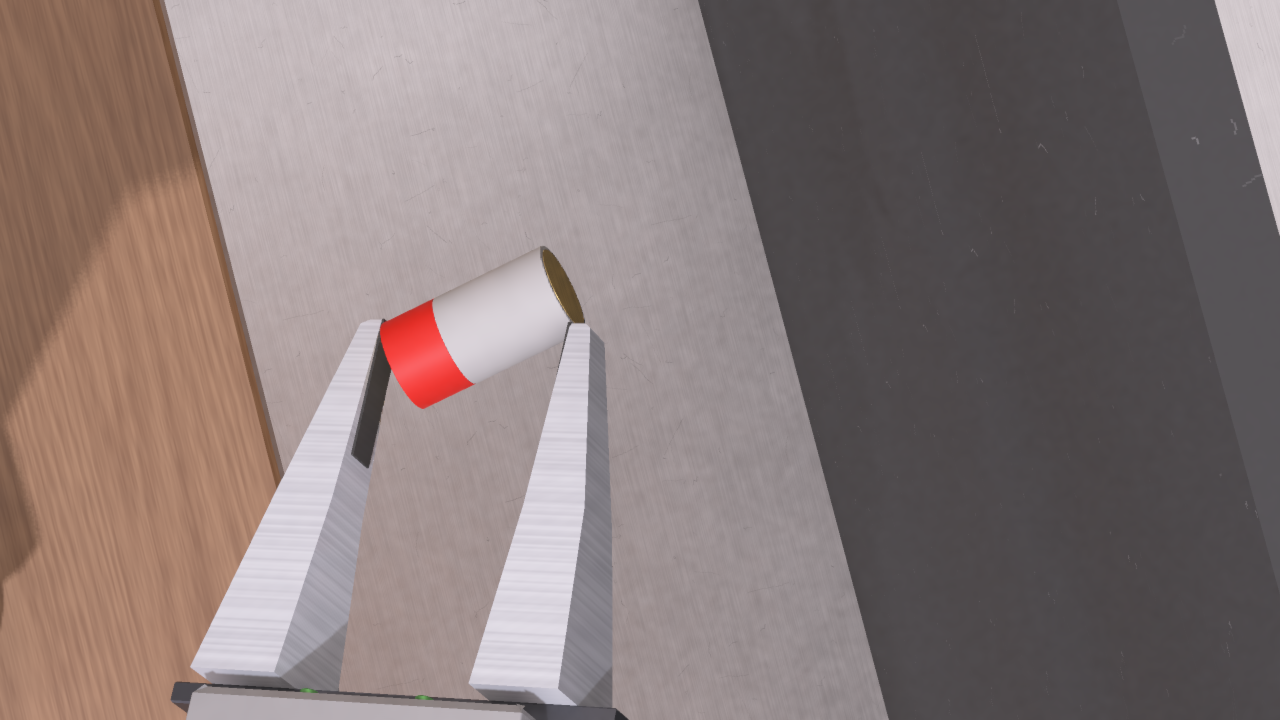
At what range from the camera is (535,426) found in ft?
7.637

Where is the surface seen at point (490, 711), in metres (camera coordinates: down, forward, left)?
(0.089, 1.123, 0.038)

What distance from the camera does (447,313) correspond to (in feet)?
3.911

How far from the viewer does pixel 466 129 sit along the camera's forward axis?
7.687ft

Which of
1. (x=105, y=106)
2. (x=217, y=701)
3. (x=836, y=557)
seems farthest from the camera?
(x=836, y=557)

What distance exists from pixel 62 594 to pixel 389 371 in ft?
0.678

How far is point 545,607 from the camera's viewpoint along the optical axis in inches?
44.91

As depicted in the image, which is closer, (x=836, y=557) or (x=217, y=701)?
(x=217, y=701)

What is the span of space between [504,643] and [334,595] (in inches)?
2.73

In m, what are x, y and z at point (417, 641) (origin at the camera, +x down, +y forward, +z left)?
(0.147, 2.317, 0.117)

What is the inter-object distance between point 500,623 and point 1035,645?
1.160 ft

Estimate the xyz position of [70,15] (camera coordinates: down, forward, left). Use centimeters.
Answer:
(-10.8, 139.0, 17.9)

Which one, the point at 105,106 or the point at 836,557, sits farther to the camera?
the point at 836,557

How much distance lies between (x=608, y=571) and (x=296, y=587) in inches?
3.29

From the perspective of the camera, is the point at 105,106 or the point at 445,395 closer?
the point at 445,395

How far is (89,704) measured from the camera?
136.9 centimetres

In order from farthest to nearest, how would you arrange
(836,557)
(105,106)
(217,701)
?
(836,557) > (105,106) > (217,701)

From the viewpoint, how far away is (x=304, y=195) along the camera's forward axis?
2339mm

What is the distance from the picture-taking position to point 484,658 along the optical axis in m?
1.139

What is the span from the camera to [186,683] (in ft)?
3.887

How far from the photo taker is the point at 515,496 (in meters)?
2.324

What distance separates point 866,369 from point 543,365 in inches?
19.42

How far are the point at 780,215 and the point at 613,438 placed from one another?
0.758 ft
